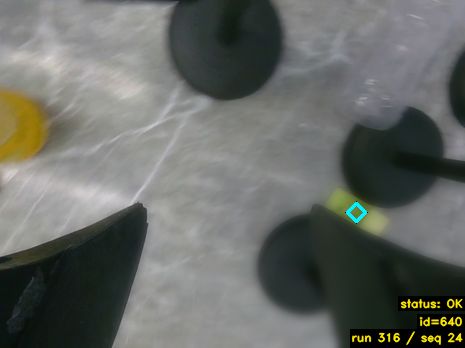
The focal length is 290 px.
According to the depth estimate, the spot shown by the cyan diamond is 28.1 centimeters from the camera.
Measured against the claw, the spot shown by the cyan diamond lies right.
